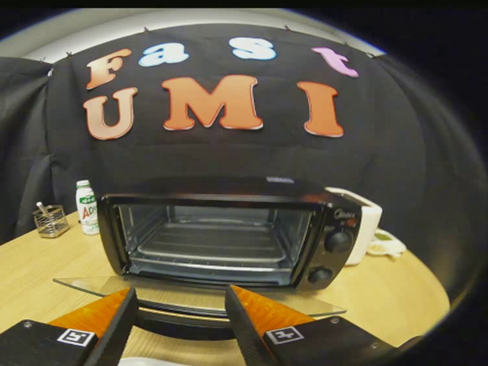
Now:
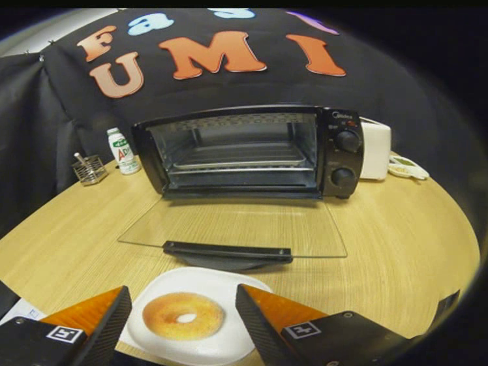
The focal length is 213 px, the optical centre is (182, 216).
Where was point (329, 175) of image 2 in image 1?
[307, 275]
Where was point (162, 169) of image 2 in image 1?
[124, 252]
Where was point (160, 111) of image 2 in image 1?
[138, 167]
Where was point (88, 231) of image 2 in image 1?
[37, 297]
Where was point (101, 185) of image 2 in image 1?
[59, 241]
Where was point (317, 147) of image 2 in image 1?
[302, 247]
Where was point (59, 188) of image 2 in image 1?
[18, 230]
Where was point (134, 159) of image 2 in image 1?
[100, 217]
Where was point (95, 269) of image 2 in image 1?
hidden
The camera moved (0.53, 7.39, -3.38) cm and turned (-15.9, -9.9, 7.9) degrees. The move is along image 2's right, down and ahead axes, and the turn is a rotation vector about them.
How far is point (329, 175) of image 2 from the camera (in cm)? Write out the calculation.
In image 1: (307, 275)
Lens distortion: too large to triangulate
Estimated depth ≈ 26.2 cm
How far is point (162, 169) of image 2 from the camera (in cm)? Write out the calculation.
In image 1: (124, 252)
Lens distortion: too large to triangulate
Estimated depth ≈ 38.7 cm
